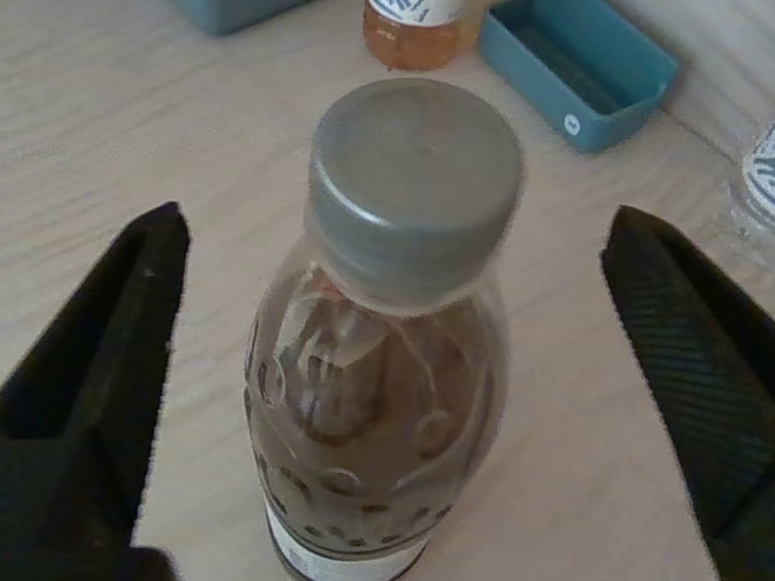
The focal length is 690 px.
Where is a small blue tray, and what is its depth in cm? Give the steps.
Location: (577, 66)
Edges: (531, 105), (618, 11)
Size in pixels = √((618 - 531)² + (105 - 11)²) = 128 px
Physical size ≈ 7.6 cm
Distance = focal length × physical size / size in pixels = 690 × 7.6 / 128 = 41.0 cm
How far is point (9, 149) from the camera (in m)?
0.396
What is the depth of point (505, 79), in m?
0.439
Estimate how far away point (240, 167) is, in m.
0.395
